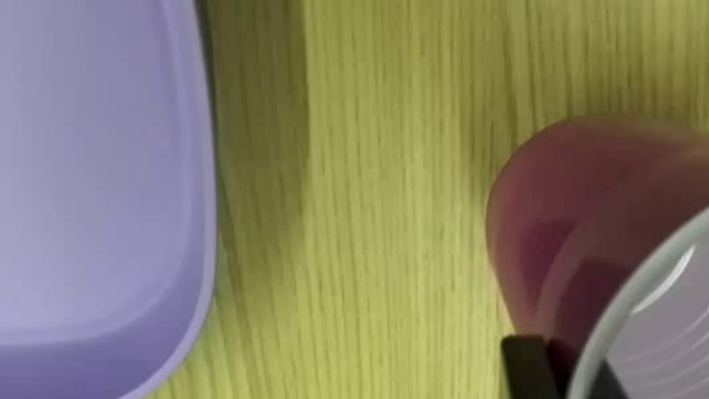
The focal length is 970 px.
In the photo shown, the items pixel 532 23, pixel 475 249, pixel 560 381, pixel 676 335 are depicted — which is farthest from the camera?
pixel 475 249

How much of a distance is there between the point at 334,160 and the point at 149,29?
0.207ft

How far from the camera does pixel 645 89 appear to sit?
0.893ft

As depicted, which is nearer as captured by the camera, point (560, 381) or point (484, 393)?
point (560, 381)

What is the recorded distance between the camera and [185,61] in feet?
0.910

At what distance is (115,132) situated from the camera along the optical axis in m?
0.289

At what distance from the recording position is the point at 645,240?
145mm

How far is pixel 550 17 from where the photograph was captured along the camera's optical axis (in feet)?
0.882

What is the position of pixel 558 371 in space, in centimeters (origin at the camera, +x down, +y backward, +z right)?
(2.7, -15.2, 3.2)

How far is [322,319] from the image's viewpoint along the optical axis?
0.304m

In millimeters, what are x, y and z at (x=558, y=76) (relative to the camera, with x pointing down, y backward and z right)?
(-34, -274, 57)

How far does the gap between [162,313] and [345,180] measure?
7.1 cm

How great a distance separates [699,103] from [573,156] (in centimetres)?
7.3

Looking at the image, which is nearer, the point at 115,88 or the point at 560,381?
the point at 560,381

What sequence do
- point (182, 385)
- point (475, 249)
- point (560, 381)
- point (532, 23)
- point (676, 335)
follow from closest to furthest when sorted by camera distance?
point (560, 381), point (676, 335), point (532, 23), point (475, 249), point (182, 385)

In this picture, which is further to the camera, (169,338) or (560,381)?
(169,338)

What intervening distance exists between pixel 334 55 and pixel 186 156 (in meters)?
0.053

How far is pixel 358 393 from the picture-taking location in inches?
12.28

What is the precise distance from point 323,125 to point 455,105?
38 mm

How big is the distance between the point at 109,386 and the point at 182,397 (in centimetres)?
3.3

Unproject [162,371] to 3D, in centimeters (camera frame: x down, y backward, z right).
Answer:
(5.0, -28.1, -5.6)

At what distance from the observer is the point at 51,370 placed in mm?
305

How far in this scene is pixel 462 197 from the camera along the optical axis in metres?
0.287
